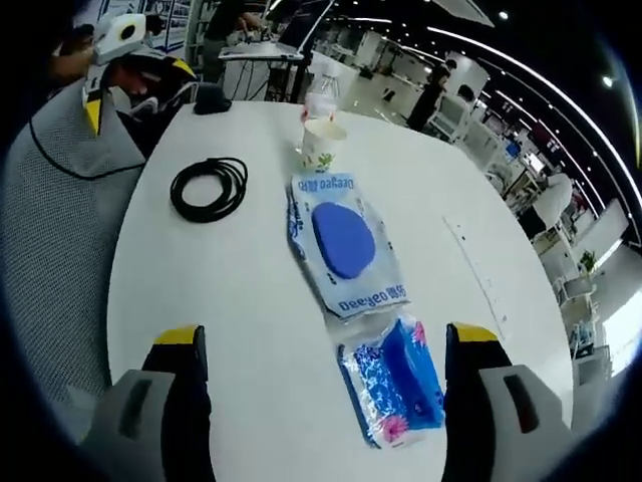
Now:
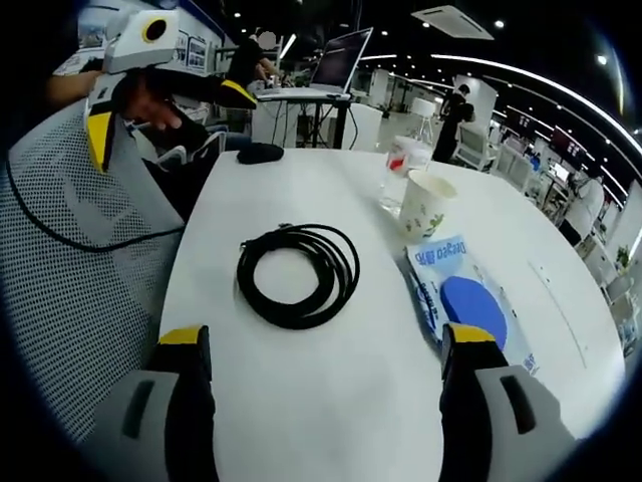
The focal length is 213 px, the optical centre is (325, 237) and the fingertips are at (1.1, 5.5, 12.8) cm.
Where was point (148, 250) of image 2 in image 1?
[118, 179]
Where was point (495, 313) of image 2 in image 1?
[365, 240]
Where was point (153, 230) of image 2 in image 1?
[123, 166]
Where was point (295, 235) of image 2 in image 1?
[213, 164]
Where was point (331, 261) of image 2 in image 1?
[232, 180]
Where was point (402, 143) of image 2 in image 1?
[310, 97]
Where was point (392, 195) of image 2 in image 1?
[301, 139]
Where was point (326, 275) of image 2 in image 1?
[227, 189]
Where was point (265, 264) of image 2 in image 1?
[190, 183]
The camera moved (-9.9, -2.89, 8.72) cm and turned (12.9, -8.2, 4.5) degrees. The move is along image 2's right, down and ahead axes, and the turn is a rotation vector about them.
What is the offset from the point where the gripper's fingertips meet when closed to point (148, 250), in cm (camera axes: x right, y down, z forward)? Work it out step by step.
Match in image 1: (118, 179)
Lens distortion: too large to triangulate
Depth ≈ 17.0 cm
Right of the camera ≈ -19.0 cm
Down from the camera ≈ 1.4 cm
Offset = (right, down, depth) - fingertips = (-19.0, 1.4, 17.0) - (1.1, 5.5, 12.8) = (-20.1, -4.1, 4.2) cm
Between the fingers? no
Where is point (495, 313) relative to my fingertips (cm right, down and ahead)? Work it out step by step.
Match in image 1: (365, 240)
Lens distortion: too large to triangulate
Depth ≈ 17.0 cm
Right of the camera ≈ 19.0 cm
Down from the camera ≈ 8.5 cm
Offset = (right, down, depth) - fingertips = (19.0, 8.5, 17.0) - (1.1, 5.5, 12.8) = (17.9, 3.0, 4.2) cm
Between the fingers? no
